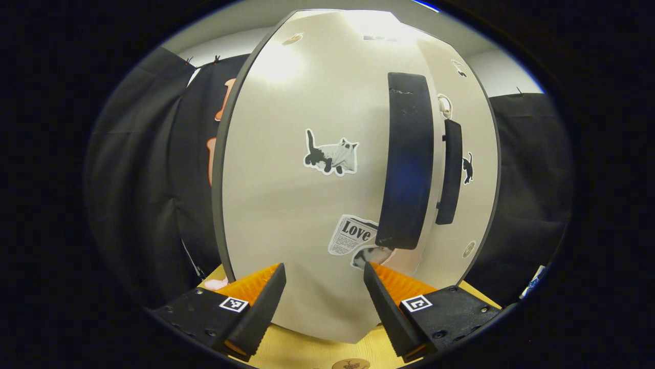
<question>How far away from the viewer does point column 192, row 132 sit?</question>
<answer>Looks like 57.4 centimeters.</answer>
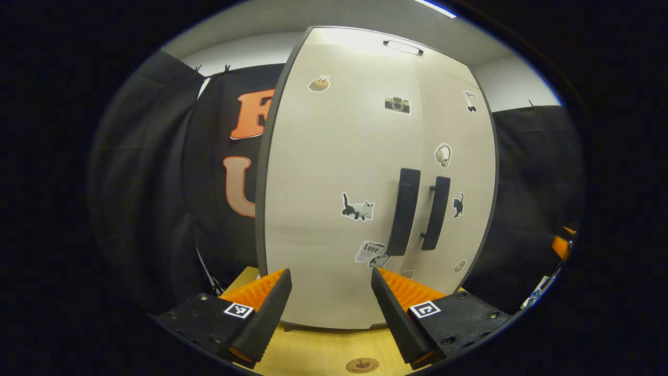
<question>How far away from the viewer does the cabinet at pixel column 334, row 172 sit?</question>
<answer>Looks like 23.8 centimeters.</answer>
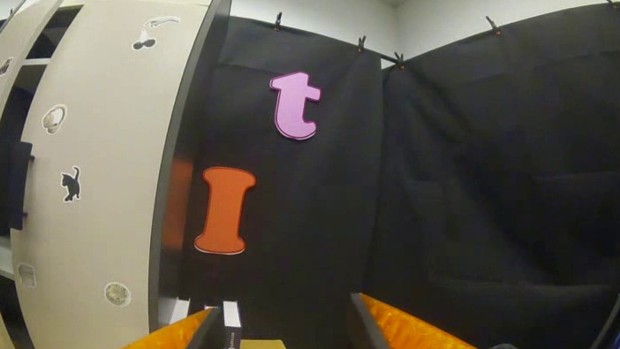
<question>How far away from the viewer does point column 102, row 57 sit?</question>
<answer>Looks like 33.5 centimeters.</answer>
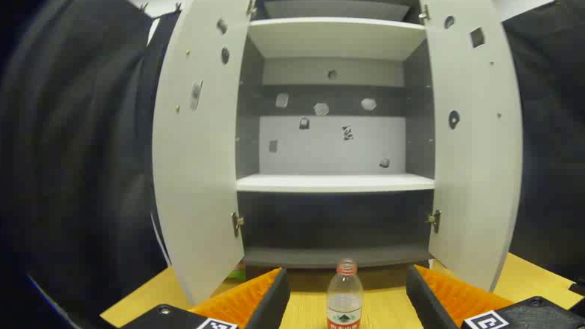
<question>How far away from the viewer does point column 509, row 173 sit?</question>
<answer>Looks like 22.0 centimeters.</answer>
